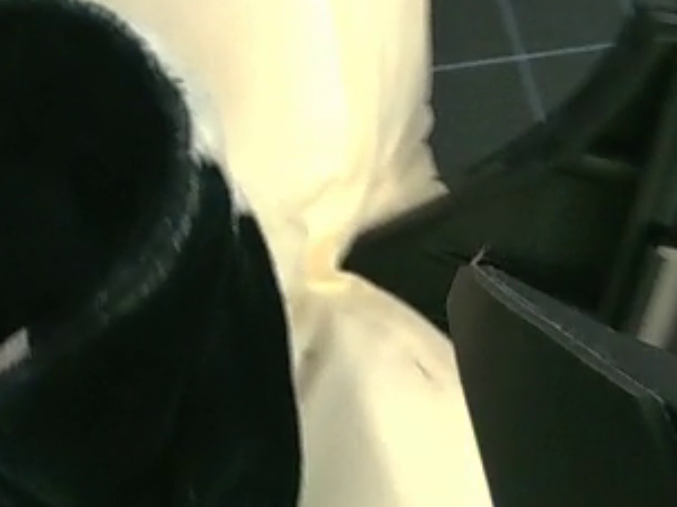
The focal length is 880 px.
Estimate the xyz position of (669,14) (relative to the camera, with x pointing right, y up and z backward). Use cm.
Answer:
(7.9, 5.8, -21.8)

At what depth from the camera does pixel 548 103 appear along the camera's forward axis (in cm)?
65.0

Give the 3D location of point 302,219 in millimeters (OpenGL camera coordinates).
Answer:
(-9, 9, -224)

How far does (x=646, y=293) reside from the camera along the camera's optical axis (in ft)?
0.736

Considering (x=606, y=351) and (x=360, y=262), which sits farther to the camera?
(x=360, y=262)

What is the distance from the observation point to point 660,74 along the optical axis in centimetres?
21.1

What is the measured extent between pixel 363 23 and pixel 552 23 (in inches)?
18.93

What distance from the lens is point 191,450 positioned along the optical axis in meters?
0.168

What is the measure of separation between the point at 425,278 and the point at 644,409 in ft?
0.554

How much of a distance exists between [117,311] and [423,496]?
8.2 centimetres

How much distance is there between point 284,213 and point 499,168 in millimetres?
64

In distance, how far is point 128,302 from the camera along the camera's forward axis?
0.150 m

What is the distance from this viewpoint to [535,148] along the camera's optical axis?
0.783ft

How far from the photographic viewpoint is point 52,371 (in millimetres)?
153

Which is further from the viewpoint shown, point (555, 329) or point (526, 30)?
point (526, 30)

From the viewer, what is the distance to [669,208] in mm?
221

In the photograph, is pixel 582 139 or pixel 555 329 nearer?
pixel 555 329

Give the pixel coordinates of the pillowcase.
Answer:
[83, 309]
